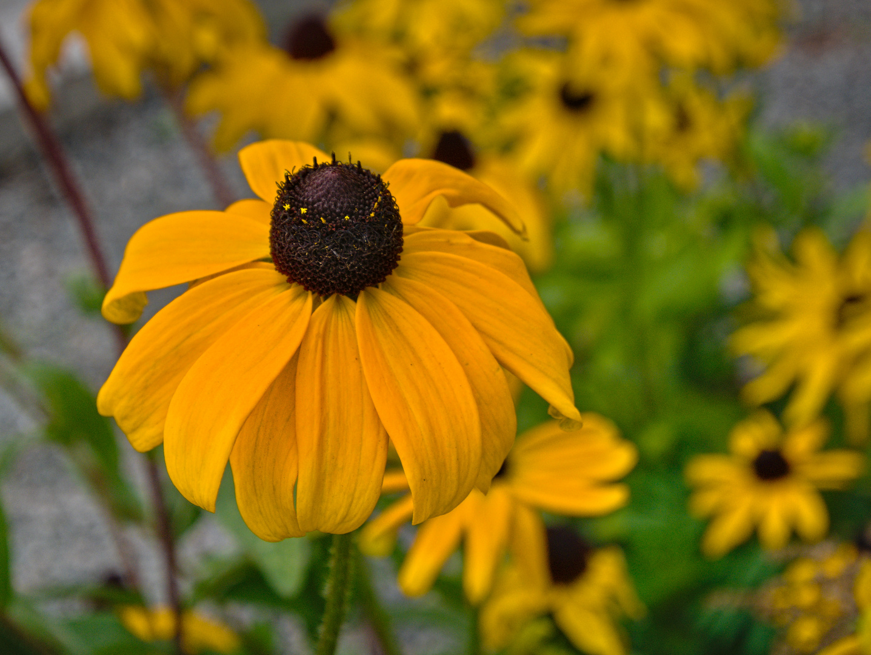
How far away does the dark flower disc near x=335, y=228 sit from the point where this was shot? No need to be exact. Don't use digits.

Seventeen centimetres.

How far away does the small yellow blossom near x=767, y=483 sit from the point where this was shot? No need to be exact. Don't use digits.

Thirty-two centimetres.

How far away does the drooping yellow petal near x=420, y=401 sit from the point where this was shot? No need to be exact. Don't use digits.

Sixteen centimetres.

